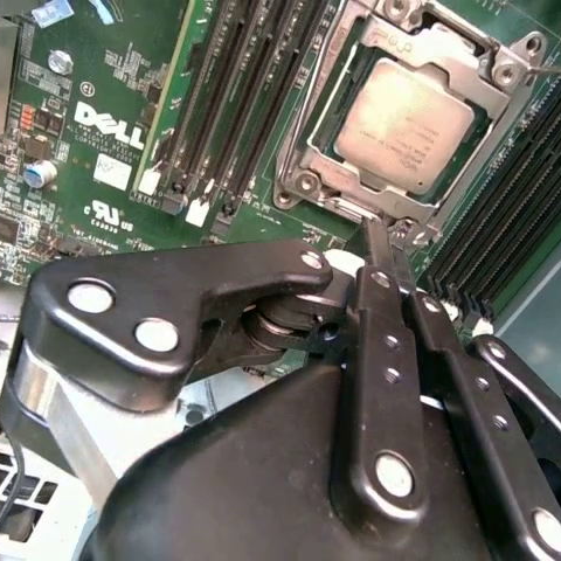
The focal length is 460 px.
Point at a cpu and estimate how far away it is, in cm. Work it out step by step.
Pixel: (404, 124)
Edges: (378, 177), (432, 78)
Span in the image = sqrt((432 - 378)^2 + (177 - 78)^2) = 113 px
True span ≈ 4.0 cm
Depth = focal length * true span / span in the image = 460 * 4.0 / 113 = 16.3 cm
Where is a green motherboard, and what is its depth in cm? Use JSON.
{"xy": [96, 153], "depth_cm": 18.1}
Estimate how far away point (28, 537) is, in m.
0.19
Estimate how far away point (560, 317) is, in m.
0.19
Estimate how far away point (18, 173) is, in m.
0.18
